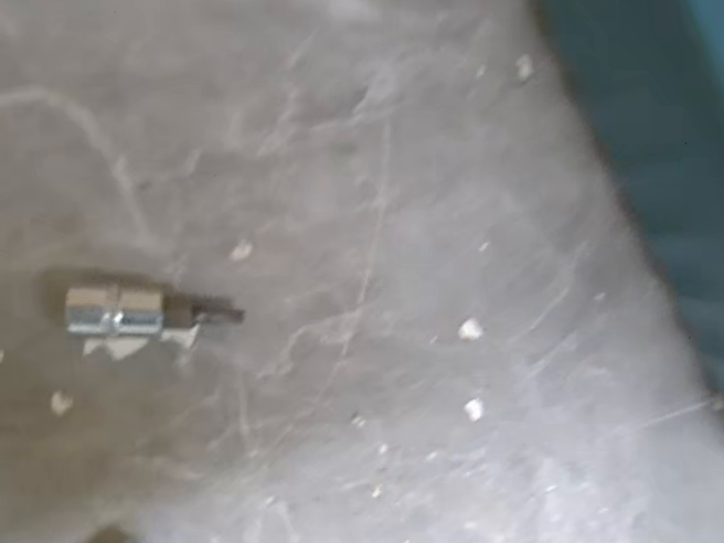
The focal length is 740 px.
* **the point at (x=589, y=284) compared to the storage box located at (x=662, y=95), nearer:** the storage box located at (x=662, y=95)
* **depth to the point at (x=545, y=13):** 17.5 centimeters
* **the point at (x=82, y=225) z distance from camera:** 15.9 centimeters
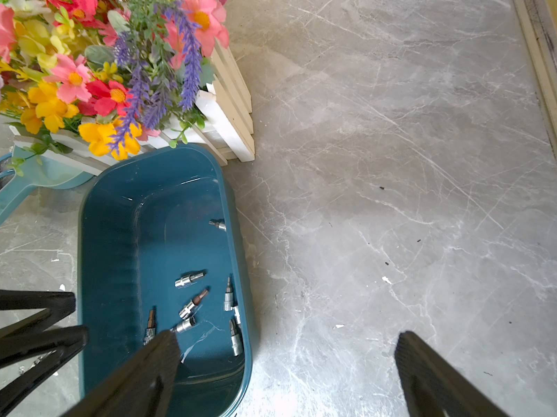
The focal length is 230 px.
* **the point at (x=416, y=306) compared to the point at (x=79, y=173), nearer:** the point at (x=416, y=306)
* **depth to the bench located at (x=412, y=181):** 26.6 centimeters
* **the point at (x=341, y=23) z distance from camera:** 32.8 centimeters
